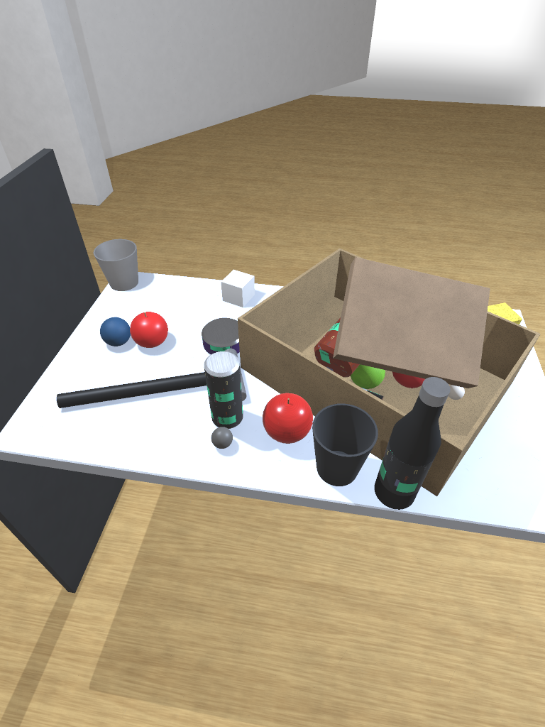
Question: Tell me: the box at (412, 323) or the cup at (120, 269), which is nearer the camera?
(A) the box
(B) the cup
Answer: A

Question: Need depth of the surface at (25, 238) from the camera.
(A) 33.1 inches
(B) 55.1 inches
(C) 20.0 inches
Answer: A

Question: Of the surface at (366, 3) and the ball at (221, 437), is the latter farther from the camera?
(A) No
(B) Yes
Answer: A

Question: What distance is there between the surface at (396, 417) and the box at (412, 323)?
(A) 6.1 inches
(B) 2.5 inches
(C) 3.9 inches
Answer: A

Question: Say the depth of the cube at (238, 288).
(A) 17.7 inches
(B) 4.1 inches
(C) 36.7 inches
(D) 8.5 inches
Answer: C

